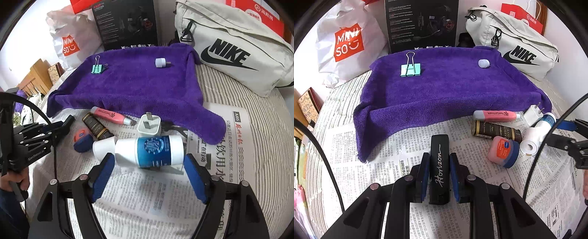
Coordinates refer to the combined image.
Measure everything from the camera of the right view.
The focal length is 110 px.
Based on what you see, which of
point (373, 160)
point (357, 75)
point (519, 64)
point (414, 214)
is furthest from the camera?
point (519, 64)

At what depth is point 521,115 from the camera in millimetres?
169

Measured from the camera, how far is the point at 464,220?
0.085m

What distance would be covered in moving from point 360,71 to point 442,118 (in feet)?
0.922

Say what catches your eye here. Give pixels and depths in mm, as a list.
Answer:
- green clip (411, 70): 206 mm
- small white plug (483, 63): 233 mm
- newspaper (389, 156): 126 mm
- pink tube (496, 115): 149 mm
- purple towel (450, 88): 189 mm

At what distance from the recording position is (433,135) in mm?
131

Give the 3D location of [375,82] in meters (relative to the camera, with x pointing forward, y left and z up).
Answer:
(0.164, 0.112, 0.078)

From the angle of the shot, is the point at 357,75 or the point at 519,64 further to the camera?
the point at 519,64

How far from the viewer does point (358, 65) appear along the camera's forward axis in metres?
0.209

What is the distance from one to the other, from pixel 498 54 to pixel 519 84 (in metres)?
0.116

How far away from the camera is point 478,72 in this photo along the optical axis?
0.753 ft

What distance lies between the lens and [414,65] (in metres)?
0.204

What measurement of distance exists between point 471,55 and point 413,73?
0.585 feet

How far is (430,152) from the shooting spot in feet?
0.392

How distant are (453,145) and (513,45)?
347 millimetres

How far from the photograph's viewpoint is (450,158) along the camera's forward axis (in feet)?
0.368

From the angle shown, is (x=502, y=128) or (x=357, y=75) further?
(x=357, y=75)

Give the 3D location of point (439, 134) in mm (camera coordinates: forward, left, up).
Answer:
(131, -1, -9)
